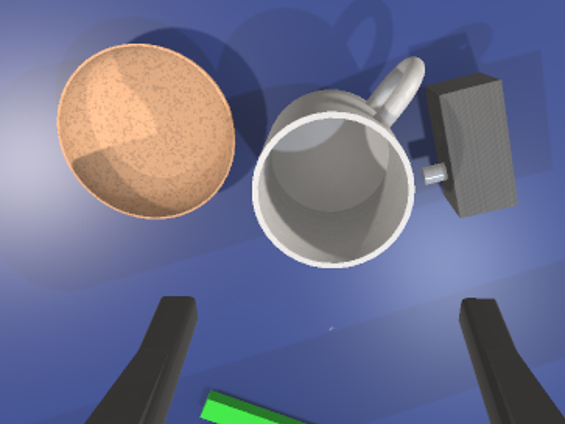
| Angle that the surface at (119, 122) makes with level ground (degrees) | 0° |
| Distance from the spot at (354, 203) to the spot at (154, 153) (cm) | 13.1 cm |
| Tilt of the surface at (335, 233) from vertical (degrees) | 0° |
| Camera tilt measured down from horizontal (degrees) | 71° |
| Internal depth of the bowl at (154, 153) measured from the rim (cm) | 2.4 cm |
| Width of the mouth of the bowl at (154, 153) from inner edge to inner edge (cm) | 10.0 cm |
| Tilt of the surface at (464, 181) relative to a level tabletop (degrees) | 0° |
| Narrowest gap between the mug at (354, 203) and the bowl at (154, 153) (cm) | 1.7 cm |
